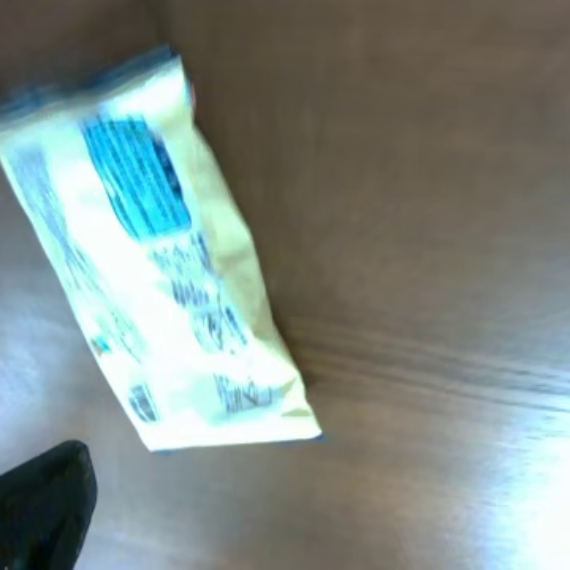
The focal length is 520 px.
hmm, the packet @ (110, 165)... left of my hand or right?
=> left
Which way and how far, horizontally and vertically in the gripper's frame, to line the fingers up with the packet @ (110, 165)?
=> 10.9 centimeters left, 2.1 centimeters up
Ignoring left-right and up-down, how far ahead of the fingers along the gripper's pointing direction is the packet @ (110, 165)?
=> 17.0 centimeters
